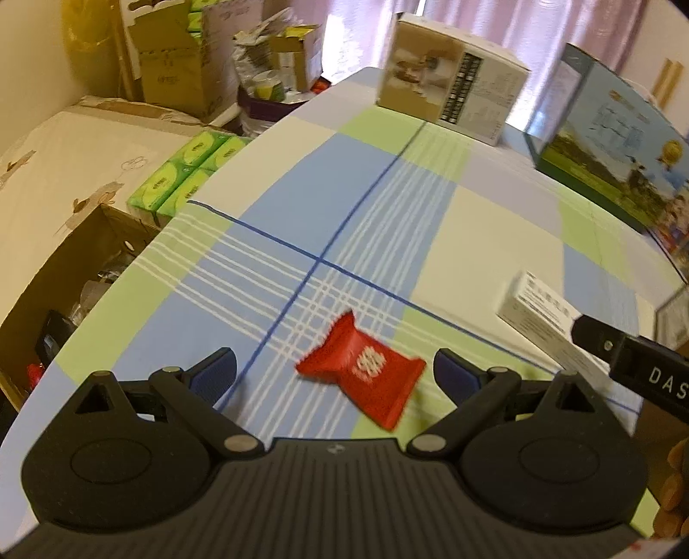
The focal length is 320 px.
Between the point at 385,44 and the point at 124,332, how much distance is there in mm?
1420

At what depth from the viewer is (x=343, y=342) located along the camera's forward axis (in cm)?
17.7

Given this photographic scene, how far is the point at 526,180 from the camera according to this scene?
1.199 ft

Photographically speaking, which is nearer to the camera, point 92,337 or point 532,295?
point 92,337

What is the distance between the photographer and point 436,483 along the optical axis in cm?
4.8

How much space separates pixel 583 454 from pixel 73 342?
26.2 centimetres

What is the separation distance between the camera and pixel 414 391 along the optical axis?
0.623 ft

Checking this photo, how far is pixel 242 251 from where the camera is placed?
0.759 feet

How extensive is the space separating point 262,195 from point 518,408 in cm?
24.7

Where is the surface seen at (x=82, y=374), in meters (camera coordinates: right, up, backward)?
(-0.165, -0.065, -0.153)

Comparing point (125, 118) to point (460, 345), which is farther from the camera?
point (125, 118)

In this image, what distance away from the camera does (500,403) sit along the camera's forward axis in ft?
0.246

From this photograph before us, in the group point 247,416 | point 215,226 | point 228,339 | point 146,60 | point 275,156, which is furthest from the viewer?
point 146,60

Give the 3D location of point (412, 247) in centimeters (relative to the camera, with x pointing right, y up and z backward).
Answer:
(6.2, 2.3, -26.0)

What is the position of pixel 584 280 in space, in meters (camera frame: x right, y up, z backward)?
(0.272, -0.006, -0.277)

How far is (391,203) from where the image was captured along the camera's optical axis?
0.287 meters

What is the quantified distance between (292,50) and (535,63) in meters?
0.961

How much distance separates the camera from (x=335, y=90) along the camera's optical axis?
0.412 meters

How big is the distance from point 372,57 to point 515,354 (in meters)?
1.385

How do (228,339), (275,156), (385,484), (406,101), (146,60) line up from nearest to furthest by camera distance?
(385,484)
(228,339)
(275,156)
(406,101)
(146,60)

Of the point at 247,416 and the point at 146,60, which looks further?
the point at 146,60

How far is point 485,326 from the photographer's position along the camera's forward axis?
0.227m

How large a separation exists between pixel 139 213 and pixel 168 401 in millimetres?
520
